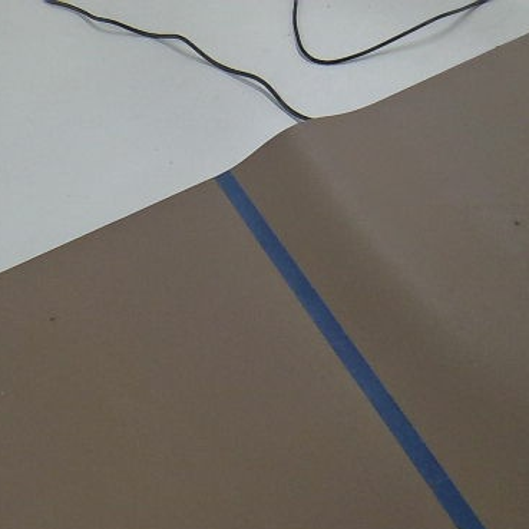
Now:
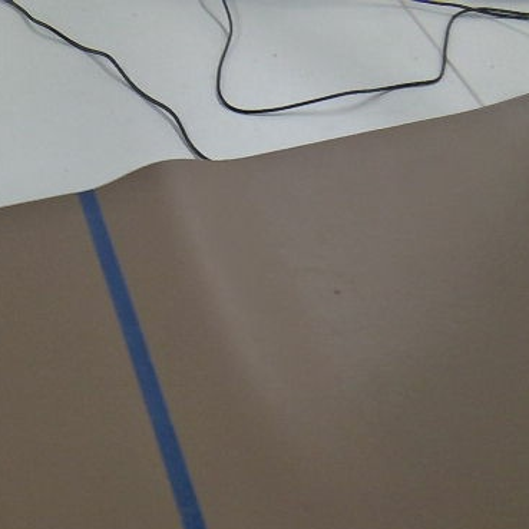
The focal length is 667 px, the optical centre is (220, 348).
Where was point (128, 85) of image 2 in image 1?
[207, 62]
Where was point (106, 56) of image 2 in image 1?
[178, 37]
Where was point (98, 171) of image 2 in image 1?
[202, 156]
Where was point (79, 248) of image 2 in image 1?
[236, 233]
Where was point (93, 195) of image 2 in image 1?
[231, 176]
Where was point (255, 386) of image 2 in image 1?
[464, 338]
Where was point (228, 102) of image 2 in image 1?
[314, 56]
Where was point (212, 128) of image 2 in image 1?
[306, 86]
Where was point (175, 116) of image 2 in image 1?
[264, 83]
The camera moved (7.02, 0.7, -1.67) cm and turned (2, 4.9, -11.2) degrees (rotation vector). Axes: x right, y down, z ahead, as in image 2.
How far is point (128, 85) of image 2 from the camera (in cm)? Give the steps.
Same point in image 1: (207, 62)
Lens distortion: small
Without the rotation = (207, 62) rotated by (-2, -4.9, 11.2) degrees = (204, 86)
Disparity in x = 204 - 128 = 76 px
Pixels from centre = 204 - 220 = -16 px
Depth = (focal length × move right - pixels from centre × move ahead) / disparity = (667 × 7.02 - (-16) × (-1.67)) / 76 = (4682.34 - 26.72) / 76 = 4655.62 / 76 = 61.3 cm
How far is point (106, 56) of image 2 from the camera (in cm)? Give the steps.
Same point in image 1: (178, 37)
Lens distortion: small
Without the rotation = (178, 37) rotated by (-2, -4.9, 11.2) degrees = (180, 56)
Disparity in x = 180 - 106 = 74 px
Pixels from centre = 180 - 220 = -40 px
Depth = (focal length × move right - pixels from centre × move ahead) / disparity = (667 × 7.02 - (-40) × (-1.67)) / 74 = (4682.34 - 66.8) / 74 = 4615.54 / 74 = 62.4 cm
